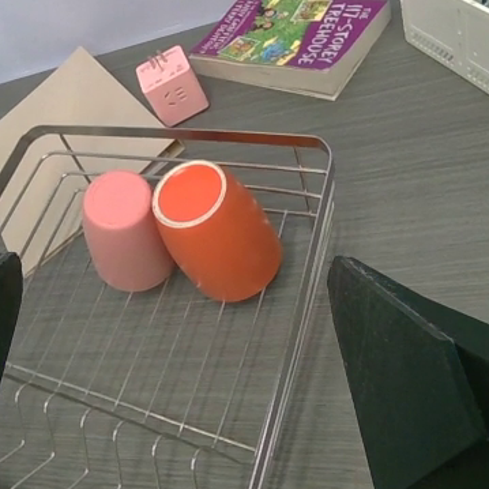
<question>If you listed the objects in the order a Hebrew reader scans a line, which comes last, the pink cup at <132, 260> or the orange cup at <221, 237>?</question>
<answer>The pink cup.</answer>
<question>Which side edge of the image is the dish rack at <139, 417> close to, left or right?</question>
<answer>Left.</answer>
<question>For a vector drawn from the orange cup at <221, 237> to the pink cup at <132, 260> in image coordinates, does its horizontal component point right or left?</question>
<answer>Left.</answer>
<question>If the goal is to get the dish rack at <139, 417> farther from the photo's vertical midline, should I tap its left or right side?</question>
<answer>Right.</answer>
